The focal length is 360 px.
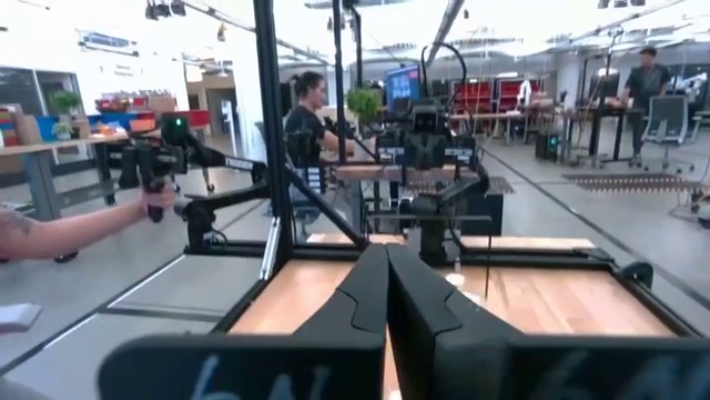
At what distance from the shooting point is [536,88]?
5.16m

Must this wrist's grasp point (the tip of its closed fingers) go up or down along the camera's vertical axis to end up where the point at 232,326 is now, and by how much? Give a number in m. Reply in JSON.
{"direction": "down", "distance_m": 0.205}

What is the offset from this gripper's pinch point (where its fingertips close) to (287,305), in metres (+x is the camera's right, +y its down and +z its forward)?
(-0.136, 0.183, 0.582)

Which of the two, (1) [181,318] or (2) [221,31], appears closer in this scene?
(1) [181,318]

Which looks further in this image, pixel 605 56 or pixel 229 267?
pixel 605 56

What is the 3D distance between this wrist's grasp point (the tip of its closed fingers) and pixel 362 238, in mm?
763

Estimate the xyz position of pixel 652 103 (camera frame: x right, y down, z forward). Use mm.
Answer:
(4050, -1292, 4823)

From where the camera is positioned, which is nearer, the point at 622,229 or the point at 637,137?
the point at 622,229

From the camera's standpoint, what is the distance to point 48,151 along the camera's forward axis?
2970 millimetres

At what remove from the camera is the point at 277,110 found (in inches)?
32.21

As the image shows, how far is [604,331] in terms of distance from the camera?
56.7 cm

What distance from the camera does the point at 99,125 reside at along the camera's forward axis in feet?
11.50

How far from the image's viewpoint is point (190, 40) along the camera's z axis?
464.9 cm

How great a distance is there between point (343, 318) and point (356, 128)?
2348mm

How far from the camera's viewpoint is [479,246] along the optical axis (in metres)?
0.87

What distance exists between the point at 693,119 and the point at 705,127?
476 millimetres

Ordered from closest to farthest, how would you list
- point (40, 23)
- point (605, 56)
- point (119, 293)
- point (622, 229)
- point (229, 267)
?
point (119, 293) < point (229, 267) < point (622, 229) < point (40, 23) < point (605, 56)

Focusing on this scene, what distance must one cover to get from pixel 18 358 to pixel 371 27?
4208 millimetres

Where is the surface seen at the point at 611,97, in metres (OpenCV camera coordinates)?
(3.642, -1.441, 5.031)

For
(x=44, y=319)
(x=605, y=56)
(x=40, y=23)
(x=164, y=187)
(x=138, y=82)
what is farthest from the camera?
(x=605, y=56)

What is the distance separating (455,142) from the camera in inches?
26.72

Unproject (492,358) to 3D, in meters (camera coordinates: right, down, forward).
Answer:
(0.016, 0.018, 0.041)

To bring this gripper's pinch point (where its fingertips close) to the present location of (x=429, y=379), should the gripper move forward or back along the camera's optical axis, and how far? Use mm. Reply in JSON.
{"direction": "back", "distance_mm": 46}

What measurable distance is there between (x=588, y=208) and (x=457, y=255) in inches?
148.91

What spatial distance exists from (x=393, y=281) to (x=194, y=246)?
3.208 feet

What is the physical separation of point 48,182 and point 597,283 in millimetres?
3756

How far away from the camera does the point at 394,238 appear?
99.3cm
